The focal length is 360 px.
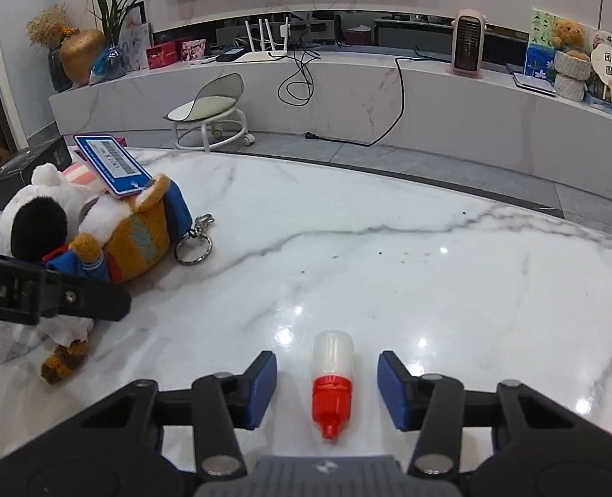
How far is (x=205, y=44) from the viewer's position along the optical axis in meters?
1.575

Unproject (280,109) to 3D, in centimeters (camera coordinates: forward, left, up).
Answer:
(136.9, 10.4, 54.9)

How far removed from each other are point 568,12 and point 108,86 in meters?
2.154

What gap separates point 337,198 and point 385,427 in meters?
0.183

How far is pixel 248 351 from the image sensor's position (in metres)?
0.180

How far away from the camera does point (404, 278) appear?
0.212 metres

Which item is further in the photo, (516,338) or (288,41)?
(288,41)

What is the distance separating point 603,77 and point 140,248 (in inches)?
57.06

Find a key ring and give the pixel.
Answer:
(194,248)

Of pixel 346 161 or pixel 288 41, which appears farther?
pixel 288 41

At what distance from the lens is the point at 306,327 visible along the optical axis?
189 millimetres

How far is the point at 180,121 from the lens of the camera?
3.887 ft

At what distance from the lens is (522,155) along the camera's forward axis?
3.543ft

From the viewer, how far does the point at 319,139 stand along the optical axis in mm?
1370

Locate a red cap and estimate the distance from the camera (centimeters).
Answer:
[332, 384], 14.5 centimeters

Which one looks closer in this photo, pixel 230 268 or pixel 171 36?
pixel 230 268

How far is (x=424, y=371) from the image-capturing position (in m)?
0.162

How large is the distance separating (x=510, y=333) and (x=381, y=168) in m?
1.047

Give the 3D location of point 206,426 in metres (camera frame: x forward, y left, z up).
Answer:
(0.070, 0.022, -0.038)
